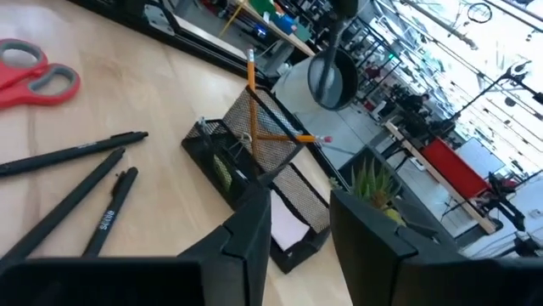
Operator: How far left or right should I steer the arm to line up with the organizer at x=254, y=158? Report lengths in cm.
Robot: 3.5 centimeters left
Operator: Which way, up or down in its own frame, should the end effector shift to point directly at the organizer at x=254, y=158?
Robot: down
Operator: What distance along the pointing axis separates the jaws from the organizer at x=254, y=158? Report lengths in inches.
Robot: around 9.6 inches
